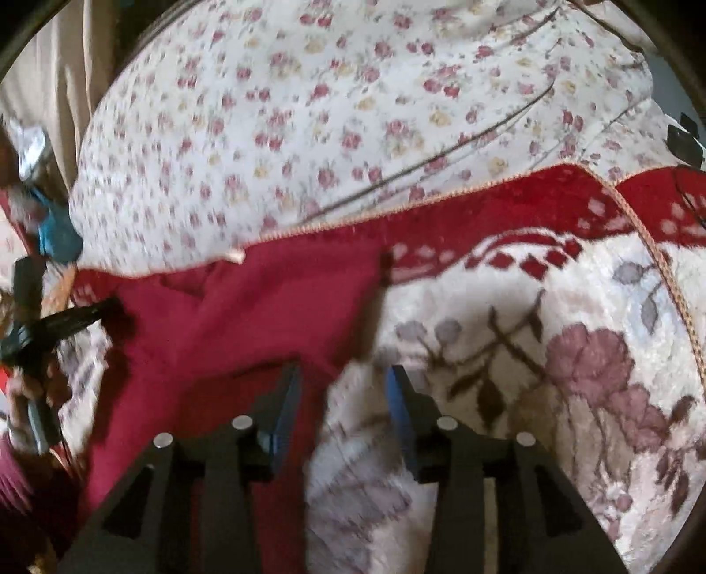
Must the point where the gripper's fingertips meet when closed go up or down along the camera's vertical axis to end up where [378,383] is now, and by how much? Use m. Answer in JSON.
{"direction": "down", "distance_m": 0.021}

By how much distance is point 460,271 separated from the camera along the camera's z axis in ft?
0.760

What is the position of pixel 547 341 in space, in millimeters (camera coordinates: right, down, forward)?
(143, 28, 145)

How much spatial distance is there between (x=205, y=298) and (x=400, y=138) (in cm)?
32.3

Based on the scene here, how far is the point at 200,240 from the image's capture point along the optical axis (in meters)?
0.437

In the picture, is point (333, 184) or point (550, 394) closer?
point (550, 394)

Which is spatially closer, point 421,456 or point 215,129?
point 421,456

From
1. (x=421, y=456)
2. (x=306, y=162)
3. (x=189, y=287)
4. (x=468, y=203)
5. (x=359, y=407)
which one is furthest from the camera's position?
(x=189, y=287)

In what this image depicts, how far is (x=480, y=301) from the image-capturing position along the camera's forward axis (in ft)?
0.638

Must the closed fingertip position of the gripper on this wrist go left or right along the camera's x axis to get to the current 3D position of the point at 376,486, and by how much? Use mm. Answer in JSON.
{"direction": "right", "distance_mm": 20}

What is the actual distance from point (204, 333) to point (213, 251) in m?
0.230

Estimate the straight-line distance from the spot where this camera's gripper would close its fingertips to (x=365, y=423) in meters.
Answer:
0.058

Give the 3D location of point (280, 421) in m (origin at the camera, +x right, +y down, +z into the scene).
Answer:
(-0.020, 0.039, 0.081)

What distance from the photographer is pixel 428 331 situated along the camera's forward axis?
0.661ft

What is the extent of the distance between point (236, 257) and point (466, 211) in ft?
1.047

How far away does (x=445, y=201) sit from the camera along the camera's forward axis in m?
0.301

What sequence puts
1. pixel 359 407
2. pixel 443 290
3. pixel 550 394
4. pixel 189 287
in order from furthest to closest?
pixel 189 287 > pixel 443 290 > pixel 359 407 > pixel 550 394

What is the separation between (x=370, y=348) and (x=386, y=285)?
0.073 meters

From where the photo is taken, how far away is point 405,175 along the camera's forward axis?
307 millimetres

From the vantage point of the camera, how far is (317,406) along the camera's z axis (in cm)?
18.3

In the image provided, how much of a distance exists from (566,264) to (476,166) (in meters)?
0.170

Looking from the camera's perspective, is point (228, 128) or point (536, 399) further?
point (228, 128)

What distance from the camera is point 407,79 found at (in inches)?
10.42

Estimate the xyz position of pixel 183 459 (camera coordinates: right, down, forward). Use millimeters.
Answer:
(-47, 48, 61)

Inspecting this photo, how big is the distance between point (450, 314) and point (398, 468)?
12.4 centimetres

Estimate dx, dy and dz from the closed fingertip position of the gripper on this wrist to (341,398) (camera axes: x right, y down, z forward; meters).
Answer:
(-0.001, 0.033, 0.056)

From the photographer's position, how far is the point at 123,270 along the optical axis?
0.549m
